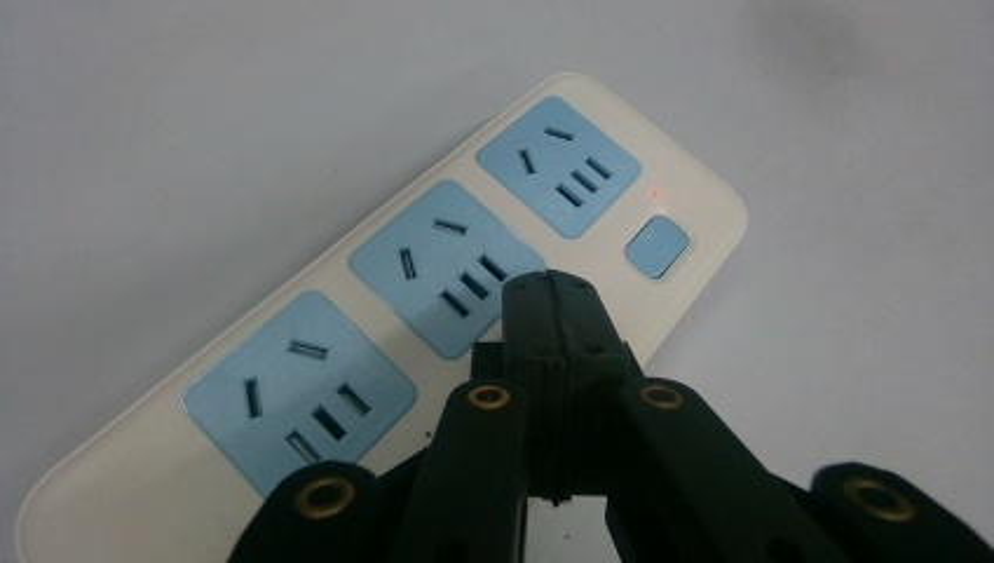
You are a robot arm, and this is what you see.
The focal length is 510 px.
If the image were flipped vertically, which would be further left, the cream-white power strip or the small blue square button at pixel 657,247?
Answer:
The cream-white power strip.
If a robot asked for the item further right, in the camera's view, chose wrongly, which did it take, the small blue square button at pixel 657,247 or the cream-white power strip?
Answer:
The cream-white power strip.
